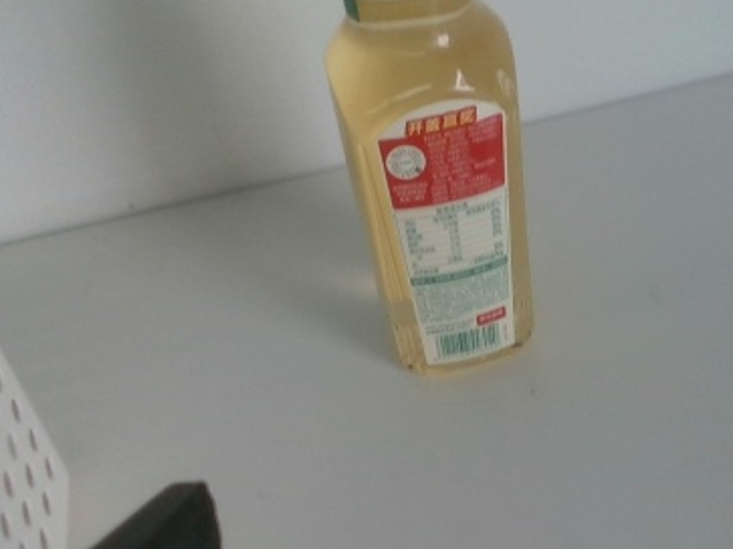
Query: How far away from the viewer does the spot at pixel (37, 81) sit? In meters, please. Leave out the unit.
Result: 0.449
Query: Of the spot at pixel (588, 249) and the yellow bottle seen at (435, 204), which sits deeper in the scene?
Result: spot at pixel (588, 249)
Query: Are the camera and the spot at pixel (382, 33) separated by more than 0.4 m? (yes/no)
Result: No
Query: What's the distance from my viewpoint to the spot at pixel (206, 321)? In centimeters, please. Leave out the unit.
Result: 42.3
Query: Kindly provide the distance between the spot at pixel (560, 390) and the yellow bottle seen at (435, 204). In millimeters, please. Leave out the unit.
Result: 102
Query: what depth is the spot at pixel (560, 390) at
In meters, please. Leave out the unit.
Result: 0.354
